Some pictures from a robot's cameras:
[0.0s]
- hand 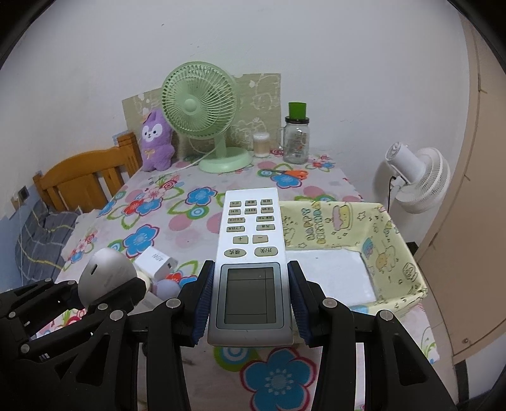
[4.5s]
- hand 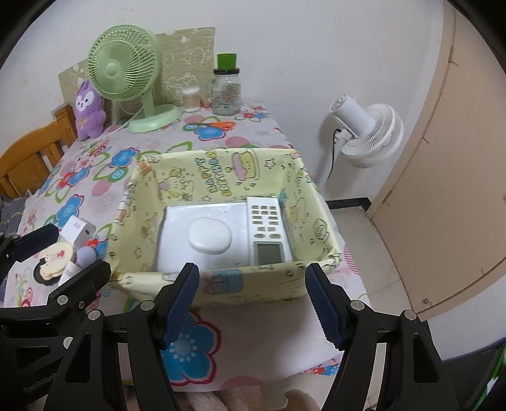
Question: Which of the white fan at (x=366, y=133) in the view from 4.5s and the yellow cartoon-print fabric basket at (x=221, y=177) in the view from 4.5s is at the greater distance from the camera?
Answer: The white fan.

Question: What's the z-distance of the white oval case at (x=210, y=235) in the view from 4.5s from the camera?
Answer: 0.229 meters.

